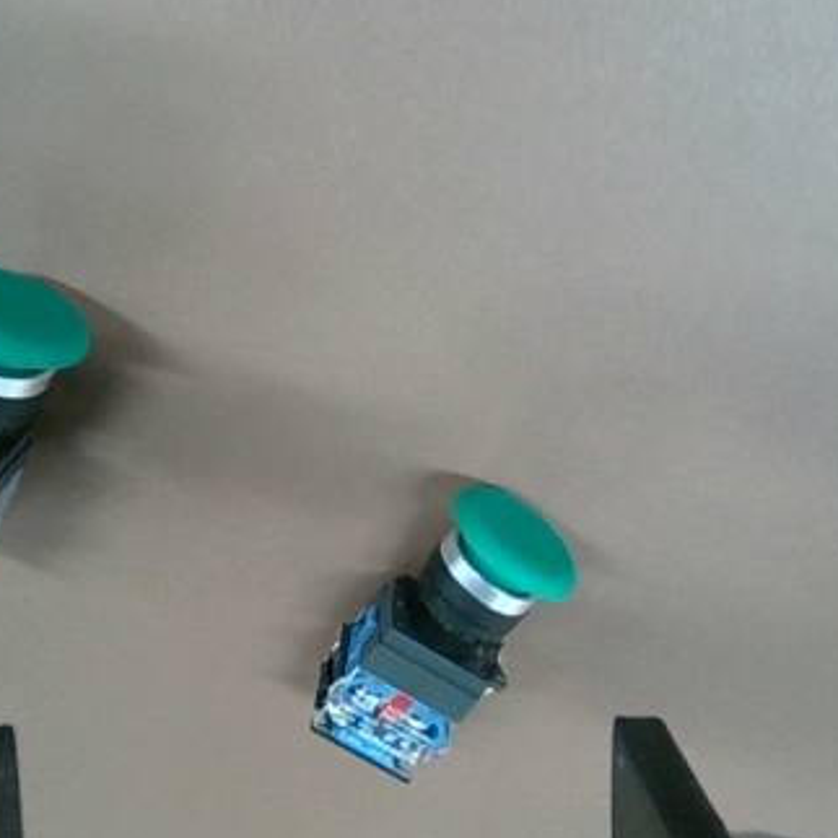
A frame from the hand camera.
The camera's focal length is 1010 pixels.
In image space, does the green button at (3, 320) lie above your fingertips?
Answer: yes
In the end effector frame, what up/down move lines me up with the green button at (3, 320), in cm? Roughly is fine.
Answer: 7 up
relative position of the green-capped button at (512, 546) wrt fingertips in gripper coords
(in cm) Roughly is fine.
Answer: 4 to the right, 1 up, 9 forward
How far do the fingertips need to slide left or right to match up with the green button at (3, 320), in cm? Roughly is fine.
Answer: 8 to the left
